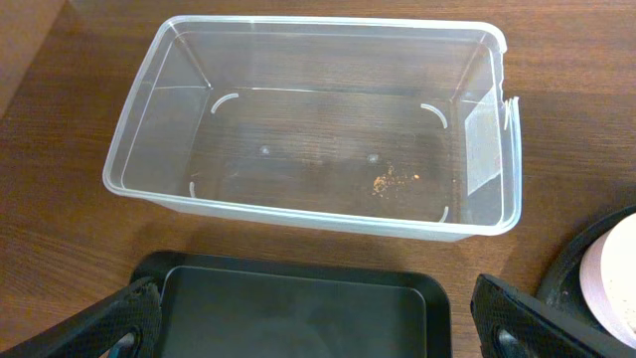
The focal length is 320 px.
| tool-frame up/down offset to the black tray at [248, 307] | Down 0.17 meters. |
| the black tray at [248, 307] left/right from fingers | Left 0.06 meters. |
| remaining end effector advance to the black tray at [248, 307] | 0.15 meters. |
